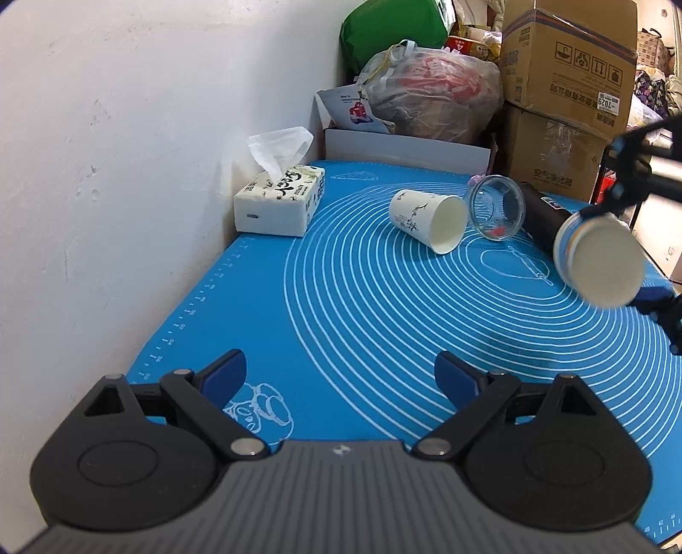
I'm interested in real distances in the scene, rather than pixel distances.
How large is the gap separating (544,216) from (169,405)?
43.7 centimetres

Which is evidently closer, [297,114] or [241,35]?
[241,35]

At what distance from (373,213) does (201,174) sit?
0.788ft

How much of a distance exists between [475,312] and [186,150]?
1.075 feet

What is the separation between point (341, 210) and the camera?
450mm

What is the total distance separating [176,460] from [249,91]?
436 mm

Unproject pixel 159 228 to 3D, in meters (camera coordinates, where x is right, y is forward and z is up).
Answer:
(-0.173, 0.263, 0.048)

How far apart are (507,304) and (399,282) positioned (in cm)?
11.5

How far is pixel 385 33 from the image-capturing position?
2.041 feet

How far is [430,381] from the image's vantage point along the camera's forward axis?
0.221m

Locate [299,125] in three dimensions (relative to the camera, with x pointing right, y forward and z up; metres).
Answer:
(-0.082, 0.557, 0.297)

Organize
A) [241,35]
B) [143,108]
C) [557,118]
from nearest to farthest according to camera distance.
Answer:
[143,108]
[241,35]
[557,118]

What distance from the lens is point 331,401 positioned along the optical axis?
0.207 meters

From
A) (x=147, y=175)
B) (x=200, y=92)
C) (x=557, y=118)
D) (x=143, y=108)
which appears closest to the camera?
(x=143, y=108)

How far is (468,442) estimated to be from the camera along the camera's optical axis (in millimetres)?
61

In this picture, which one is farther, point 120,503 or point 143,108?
point 143,108

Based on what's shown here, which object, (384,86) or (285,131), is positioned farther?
(384,86)

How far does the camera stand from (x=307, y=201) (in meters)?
0.378

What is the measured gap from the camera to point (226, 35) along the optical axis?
0.274 meters

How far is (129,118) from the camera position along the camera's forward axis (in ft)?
0.634

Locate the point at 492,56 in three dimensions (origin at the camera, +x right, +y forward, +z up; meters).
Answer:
(0.511, 0.792, 0.757)

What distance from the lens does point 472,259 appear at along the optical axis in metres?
0.357

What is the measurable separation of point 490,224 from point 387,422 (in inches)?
12.35
